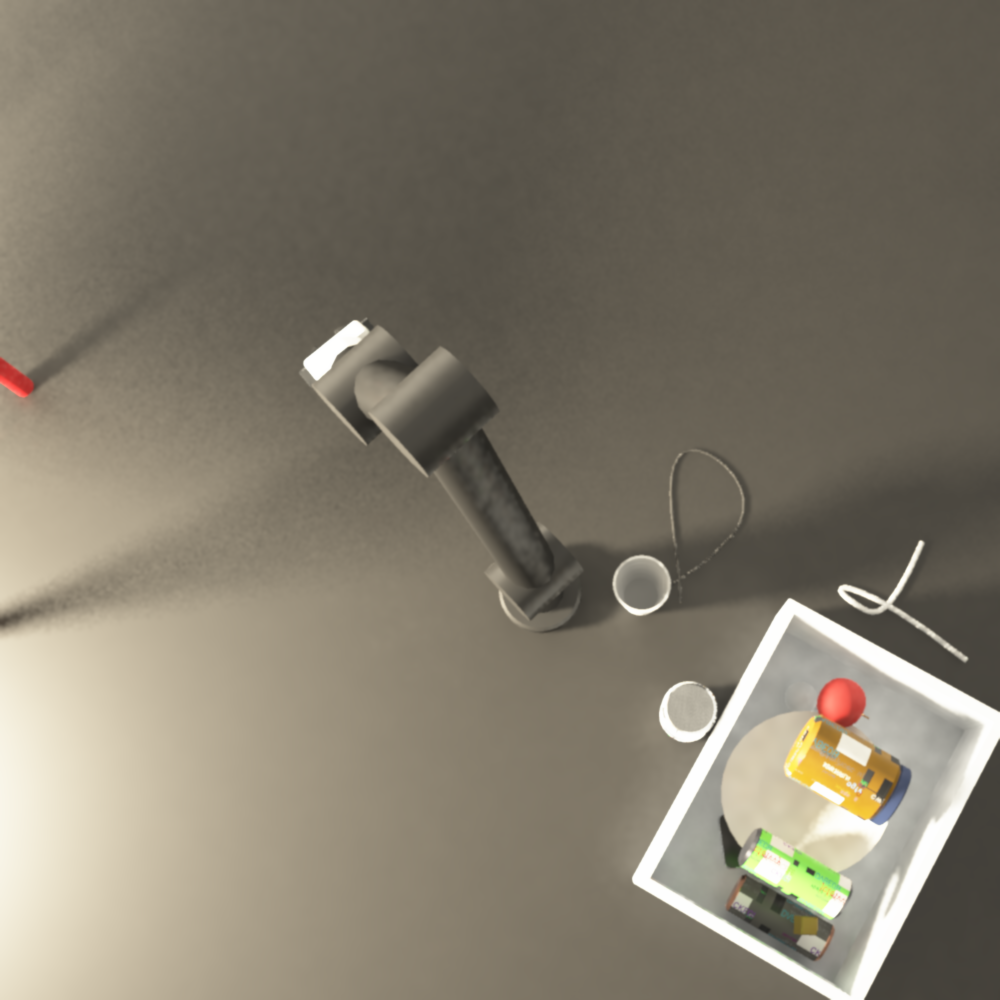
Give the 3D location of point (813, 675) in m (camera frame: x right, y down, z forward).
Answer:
(0.421, 0.236, 2.128)

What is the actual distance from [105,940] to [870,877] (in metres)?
1.020

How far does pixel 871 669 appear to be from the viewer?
2054 millimetres

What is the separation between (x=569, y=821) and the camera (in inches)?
83.31

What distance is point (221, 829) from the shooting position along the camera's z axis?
214.8 centimetres

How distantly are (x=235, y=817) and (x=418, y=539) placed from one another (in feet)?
1.484

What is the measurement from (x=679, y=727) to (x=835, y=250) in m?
0.732

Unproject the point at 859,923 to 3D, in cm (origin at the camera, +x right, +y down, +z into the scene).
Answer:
(46.7, 55.0, 206.0)

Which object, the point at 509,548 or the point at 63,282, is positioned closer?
the point at 509,548

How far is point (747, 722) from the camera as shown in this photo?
2122 millimetres

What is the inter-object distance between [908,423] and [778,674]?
39.4 cm

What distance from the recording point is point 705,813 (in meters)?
2.102

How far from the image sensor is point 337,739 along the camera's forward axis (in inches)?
85.07

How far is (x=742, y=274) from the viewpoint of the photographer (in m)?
2.250

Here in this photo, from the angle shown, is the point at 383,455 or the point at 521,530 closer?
the point at 521,530

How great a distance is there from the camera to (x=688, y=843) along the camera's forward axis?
6.877 ft

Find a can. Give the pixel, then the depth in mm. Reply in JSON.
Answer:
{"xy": [796, 873], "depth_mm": 1911}
